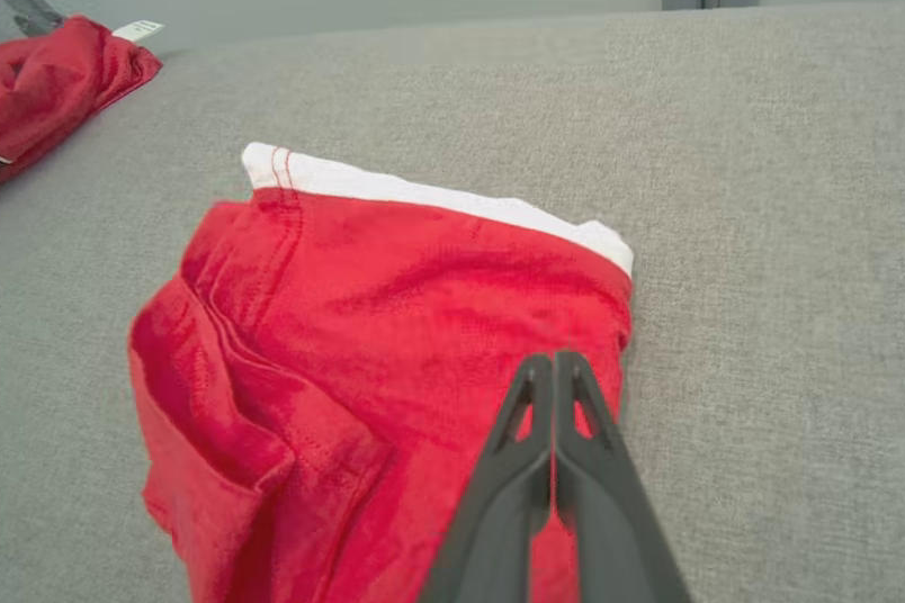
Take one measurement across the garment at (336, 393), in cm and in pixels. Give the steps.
Real span ≈ 15.0 cm
Endpoints: (189, 577), (492, 199)
Apparent span = √((492 - 189)² + (577 - 199)²) = 484 px
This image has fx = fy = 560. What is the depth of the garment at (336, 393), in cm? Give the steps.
Distance from the camera = focal length · real span / apparent span = 560 · 15.0 / 484 = 17.4 cm
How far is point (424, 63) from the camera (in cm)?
34.2
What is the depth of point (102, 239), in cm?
32.1
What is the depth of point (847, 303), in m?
0.204
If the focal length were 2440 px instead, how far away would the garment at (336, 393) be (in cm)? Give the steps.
Distance from the camera = focal length · real span / apparent span = 2440 · 15.0 / 484 = 75.6 cm
